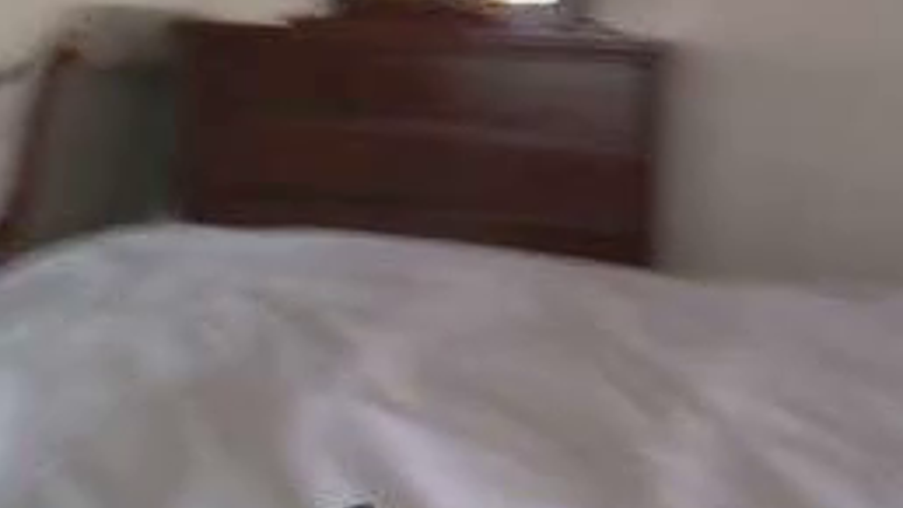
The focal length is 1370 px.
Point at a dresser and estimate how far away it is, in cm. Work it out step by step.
Pixel: (477, 124)
Opposite edges: (179, 102), (657, 148)
Apparent size = √((657 − 179)² + (148 − 102)²) = 480 px
Physical size ≈ 113.2 cm
Depth = focal length × physical size ÷ apparent size = 1370 × 113.2 ÷ 480 = 323.1 cm
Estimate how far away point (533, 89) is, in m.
3.129
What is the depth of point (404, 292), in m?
1.373
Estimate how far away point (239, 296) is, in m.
1.330
